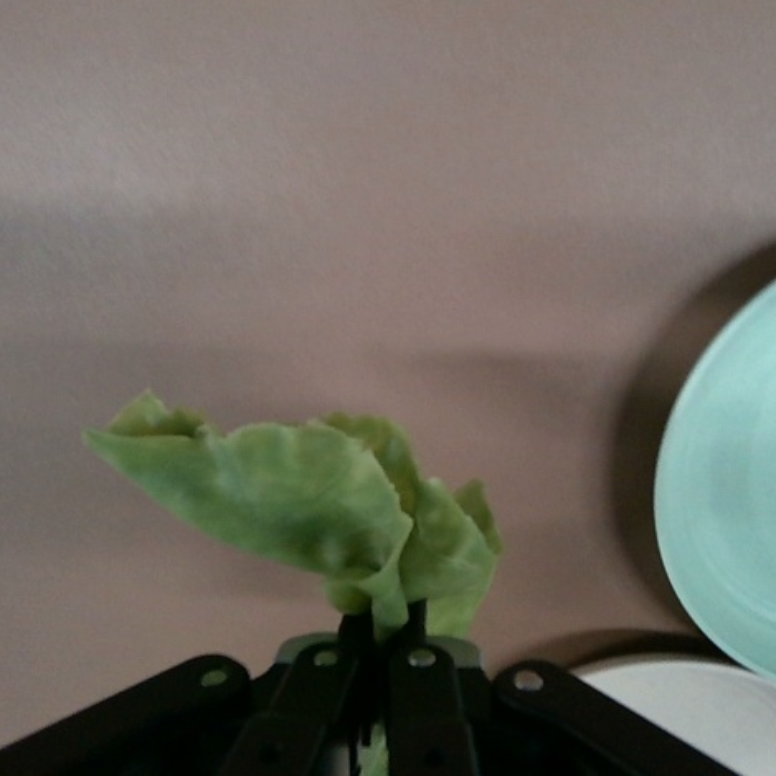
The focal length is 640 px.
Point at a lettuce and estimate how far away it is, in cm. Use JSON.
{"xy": [327, 496], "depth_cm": 13.0}
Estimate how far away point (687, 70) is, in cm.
22.9
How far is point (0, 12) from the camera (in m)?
0.23
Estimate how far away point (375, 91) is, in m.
0.23
